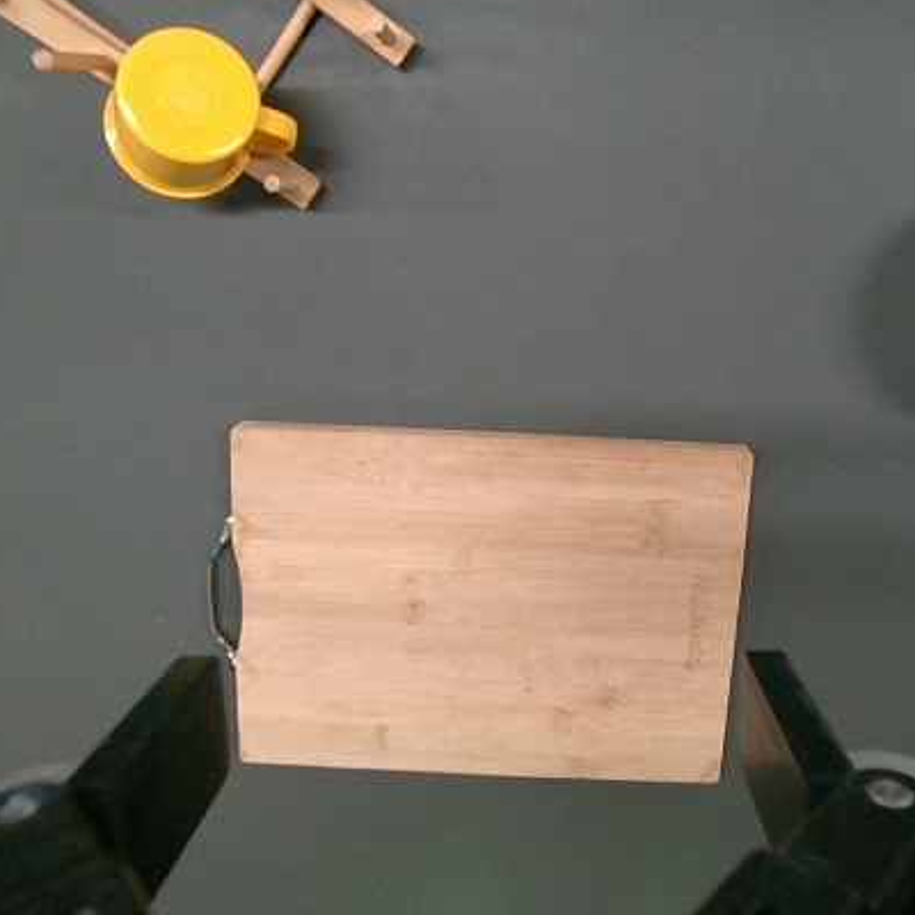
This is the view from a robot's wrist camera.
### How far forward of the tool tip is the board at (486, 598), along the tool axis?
40.9 cm ahead.

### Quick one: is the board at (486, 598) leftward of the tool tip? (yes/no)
Yes

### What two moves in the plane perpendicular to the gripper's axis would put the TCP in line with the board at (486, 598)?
The gripper should go 2.7 cm to the left and 12.0 cm down.

